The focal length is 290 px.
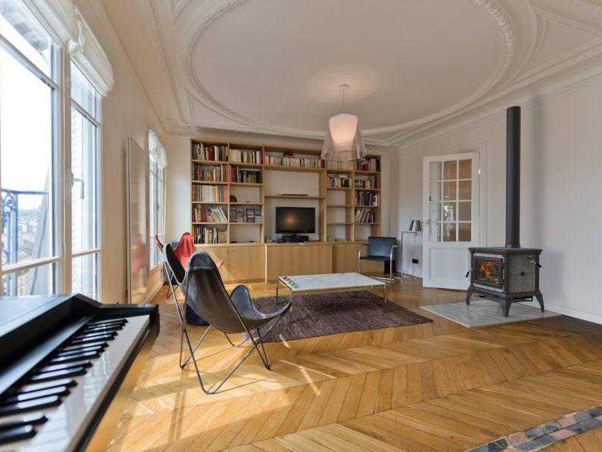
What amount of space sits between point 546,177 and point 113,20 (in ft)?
15.2

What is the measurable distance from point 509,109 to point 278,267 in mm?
3792

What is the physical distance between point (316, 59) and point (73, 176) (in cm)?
226

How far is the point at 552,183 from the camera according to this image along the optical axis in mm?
3459

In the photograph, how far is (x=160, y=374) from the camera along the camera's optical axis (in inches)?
74.4

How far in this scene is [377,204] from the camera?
5.89 meters

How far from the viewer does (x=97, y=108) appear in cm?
206

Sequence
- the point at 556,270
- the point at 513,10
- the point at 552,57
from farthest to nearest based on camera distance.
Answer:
the point at 556,270
the point at 552,57
the point at 513,10

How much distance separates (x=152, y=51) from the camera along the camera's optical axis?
2.52 m

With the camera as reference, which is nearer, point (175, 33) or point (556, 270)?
point (175, 33)

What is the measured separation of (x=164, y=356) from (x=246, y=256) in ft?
8.91

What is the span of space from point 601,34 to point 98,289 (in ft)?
15.0

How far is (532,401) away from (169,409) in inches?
81.5

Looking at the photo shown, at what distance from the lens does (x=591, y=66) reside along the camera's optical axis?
9.86ft

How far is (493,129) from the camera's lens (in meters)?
4.13

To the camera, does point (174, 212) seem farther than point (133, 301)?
Yes

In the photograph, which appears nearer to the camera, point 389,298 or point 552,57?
point 552,57

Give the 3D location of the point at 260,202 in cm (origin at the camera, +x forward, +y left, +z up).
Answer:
(512, 75, 42)

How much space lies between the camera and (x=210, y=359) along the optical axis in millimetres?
2120

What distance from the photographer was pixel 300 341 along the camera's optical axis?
8.11 ft

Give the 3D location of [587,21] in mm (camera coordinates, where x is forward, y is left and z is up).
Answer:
(2391, -2263, 1624)

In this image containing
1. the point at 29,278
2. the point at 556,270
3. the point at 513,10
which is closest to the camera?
the point at 29,278

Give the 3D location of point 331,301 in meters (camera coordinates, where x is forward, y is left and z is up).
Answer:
(3.73, -0.38, -0.98)
